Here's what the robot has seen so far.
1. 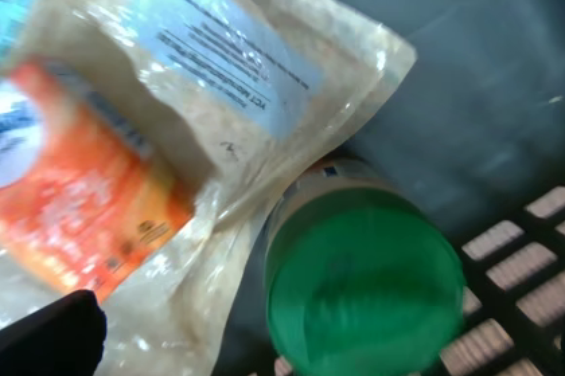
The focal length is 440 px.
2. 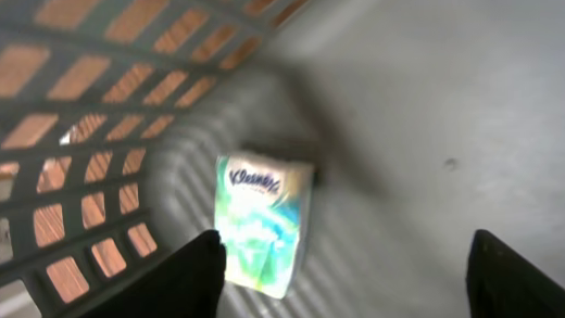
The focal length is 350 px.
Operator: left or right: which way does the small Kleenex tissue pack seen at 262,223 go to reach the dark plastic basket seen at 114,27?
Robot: left
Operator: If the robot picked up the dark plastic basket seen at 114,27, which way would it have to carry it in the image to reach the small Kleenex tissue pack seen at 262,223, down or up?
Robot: down
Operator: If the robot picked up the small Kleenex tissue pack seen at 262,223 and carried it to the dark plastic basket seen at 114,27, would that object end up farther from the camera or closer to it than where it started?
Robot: closer
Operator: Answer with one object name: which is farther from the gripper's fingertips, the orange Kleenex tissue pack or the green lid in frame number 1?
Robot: orange Kleenex tissue pack
